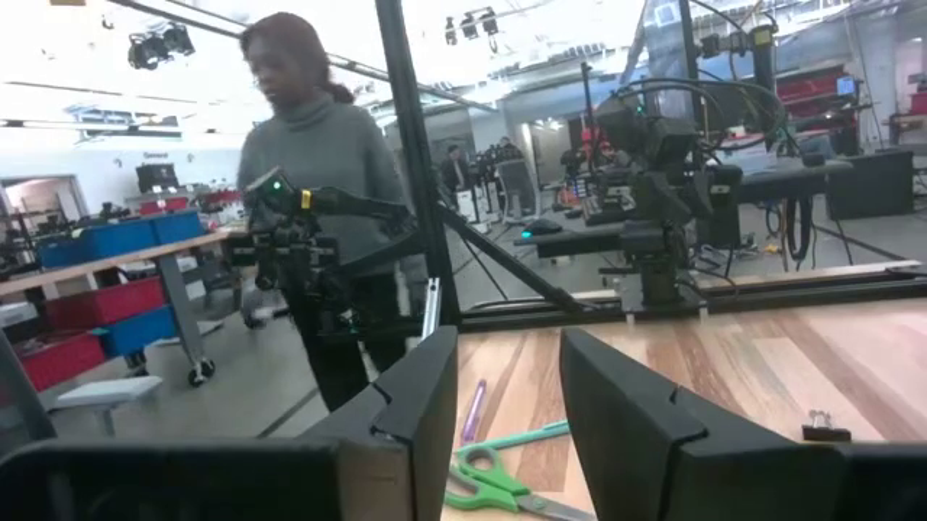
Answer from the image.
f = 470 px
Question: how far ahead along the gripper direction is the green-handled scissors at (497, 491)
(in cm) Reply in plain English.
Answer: Depth-wise, along the approach, the green-handled scissors at (497, 491) lies in front of the fingers by 22.0 cm.

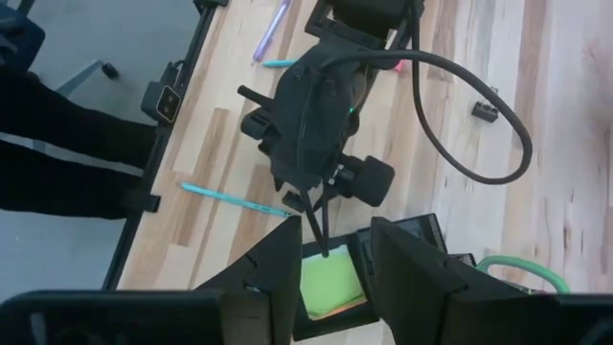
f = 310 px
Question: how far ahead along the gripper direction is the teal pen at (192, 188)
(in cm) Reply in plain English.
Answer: Depth-wise, along the approach, the teal pen at (192, 188) lies in front of the fingers by 32.0 cm.

